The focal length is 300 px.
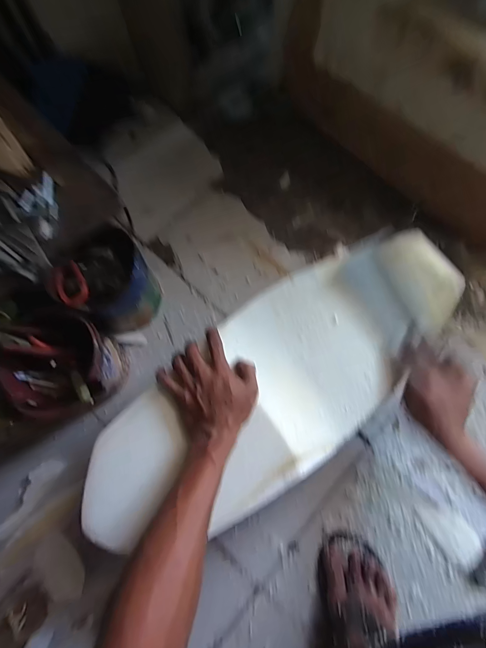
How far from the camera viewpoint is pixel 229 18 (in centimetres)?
73.7

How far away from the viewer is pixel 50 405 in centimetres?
47.6

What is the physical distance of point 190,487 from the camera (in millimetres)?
330

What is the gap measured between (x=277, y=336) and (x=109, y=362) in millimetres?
274

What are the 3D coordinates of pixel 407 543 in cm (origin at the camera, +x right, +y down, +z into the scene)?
(28.0, 37.4, 51.6)

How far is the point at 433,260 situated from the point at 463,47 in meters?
0.32

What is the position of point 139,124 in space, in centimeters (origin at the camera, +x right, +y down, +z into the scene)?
(-24.7, -47.7, 72.5)

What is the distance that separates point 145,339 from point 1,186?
0.32 metres

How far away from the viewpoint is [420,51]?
49.8 cm

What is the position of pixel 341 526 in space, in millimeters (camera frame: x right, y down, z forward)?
(169, 348, 520)

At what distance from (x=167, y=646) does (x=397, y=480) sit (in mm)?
458

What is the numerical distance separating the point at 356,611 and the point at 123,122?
3.392 feet

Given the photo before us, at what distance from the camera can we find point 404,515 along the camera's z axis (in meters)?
0.53

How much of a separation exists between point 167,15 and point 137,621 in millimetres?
872

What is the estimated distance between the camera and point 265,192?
0.68 m

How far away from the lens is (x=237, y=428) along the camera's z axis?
40.2 cm

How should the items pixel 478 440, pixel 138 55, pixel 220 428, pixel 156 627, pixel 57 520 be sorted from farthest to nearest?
pixel 138 55 > pixel 478 440 > pixel 57 520 > pixel 220 428 > pixel 156 627

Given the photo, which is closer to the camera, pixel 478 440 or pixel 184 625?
pixel 184 625

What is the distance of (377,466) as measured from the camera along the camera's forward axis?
1.794 feet

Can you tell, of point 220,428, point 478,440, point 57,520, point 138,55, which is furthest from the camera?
point 138,55

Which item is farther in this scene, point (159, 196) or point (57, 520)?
point (159, 196)

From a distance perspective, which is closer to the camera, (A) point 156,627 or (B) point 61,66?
(A) point 156,627

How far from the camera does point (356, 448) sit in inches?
21.71
